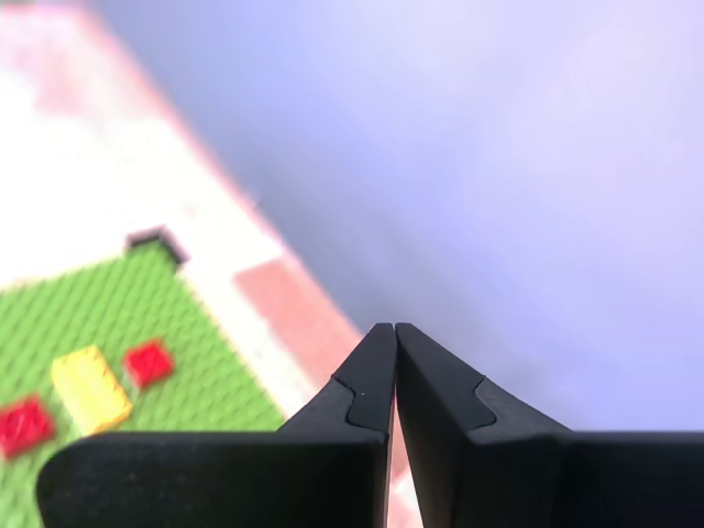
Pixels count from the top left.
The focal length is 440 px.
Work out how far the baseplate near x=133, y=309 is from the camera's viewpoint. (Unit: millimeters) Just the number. 424
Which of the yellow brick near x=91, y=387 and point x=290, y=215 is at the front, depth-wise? yellow brick near x=91, y=387
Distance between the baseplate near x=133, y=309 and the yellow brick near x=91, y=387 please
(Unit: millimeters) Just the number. 94
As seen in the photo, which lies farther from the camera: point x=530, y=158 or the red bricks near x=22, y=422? point x=530, y=158
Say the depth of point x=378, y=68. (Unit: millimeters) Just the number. 957
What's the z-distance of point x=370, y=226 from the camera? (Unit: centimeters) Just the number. 112.9
